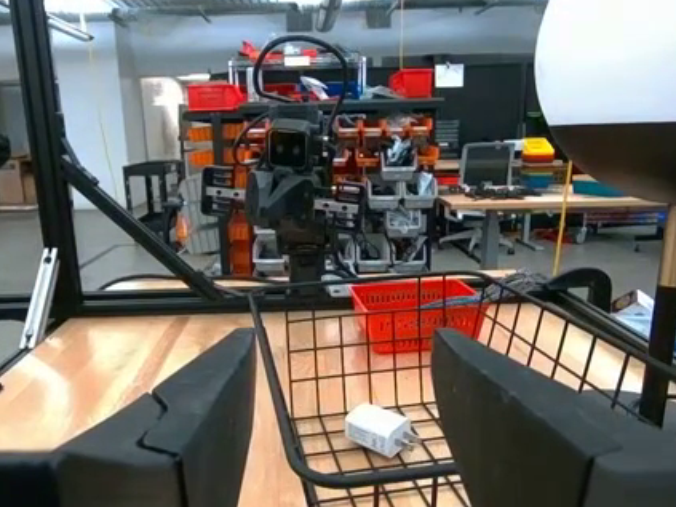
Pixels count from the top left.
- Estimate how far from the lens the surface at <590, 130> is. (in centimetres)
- 34.6 cm
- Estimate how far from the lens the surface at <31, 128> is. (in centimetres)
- 67.2 cm
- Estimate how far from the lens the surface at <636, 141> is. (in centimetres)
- 33.1 cm
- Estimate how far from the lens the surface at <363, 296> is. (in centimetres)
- 69.0 cm
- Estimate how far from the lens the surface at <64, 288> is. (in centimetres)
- 72.6 cm
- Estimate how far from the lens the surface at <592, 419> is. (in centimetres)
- 6.9 cm
